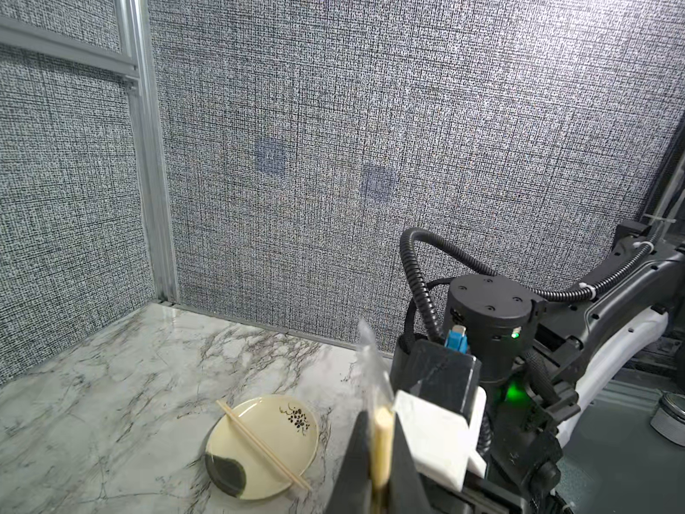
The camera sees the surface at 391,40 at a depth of 20 inches.
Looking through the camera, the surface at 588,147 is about 19 inches away.
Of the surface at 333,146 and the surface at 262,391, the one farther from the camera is the surface at 333,146.
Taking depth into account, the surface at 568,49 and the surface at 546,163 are 7 inches apart.
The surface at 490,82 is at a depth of 19 inches.
